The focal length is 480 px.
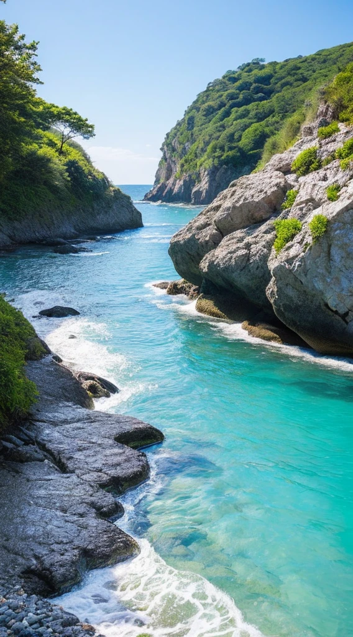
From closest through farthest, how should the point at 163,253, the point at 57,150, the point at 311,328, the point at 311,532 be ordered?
the point at 311,532, the point at 311,328, the point at 163,253, the point at 57,150

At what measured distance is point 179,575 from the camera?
7.00m

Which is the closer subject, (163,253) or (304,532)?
(304,532)

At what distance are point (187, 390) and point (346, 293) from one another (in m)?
5.56

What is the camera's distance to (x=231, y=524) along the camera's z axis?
8.34m

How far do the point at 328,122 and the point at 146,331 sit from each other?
1108cm

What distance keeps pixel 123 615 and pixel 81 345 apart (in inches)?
488

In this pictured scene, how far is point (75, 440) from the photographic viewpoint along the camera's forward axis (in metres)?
9.66

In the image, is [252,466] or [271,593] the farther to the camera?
[252,466]

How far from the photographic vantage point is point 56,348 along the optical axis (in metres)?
17.3

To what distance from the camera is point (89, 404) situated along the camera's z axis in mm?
12305

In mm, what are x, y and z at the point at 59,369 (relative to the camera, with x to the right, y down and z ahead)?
(-3037, 1329, 12539)

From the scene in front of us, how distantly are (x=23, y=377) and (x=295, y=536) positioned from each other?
20.2 feet

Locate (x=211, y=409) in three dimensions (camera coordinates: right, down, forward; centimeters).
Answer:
(95, 243, 1302)

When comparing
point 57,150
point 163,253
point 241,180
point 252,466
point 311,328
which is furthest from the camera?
point 57,150

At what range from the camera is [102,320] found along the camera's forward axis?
21578 mm

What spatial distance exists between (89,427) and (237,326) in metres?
10.4

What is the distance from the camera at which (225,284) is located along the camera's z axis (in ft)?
66.4

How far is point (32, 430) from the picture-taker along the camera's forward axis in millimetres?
9555

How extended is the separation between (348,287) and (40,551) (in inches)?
445

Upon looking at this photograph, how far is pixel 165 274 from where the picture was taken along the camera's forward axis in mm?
32656

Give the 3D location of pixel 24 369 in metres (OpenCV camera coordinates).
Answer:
(-3.67, 1.24, 11.67)
